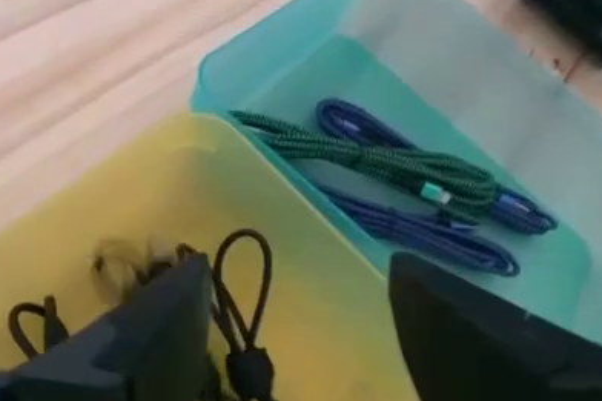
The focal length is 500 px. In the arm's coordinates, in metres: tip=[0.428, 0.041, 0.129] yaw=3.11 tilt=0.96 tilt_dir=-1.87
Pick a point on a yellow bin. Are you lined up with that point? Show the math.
Yellow bin: at (185, 186)
Spot straight below the gripper: (177, 387)
Error right in the image ≈ -0.010 m
Error up in the image ≈ 0.081 m
Image right, in the arm's axes = (cos(yaw), sin(yaw)) = (cos(3.11), sin(3.11)) = (-1.000, 0.032)
Image up, in the arm's axes = (-sin(yaw), cos(yaw)) = (-0.032, -1.000)
Move = error right × image right + error up × image up = -0.010 × (-1.000, 0.032) + 0.081 × (-0.032, -1.000) = (0.007, -0.081) m
New position = tip + move = (0.428, 0.041) + (0.007, -0.081) = (0.435, -0.040) m
Distance to move = √(0.007² + (-0.081)²) = 0.081 m
Lined up (within 0.02 m)? 0.081 ≥ 0.02, so no
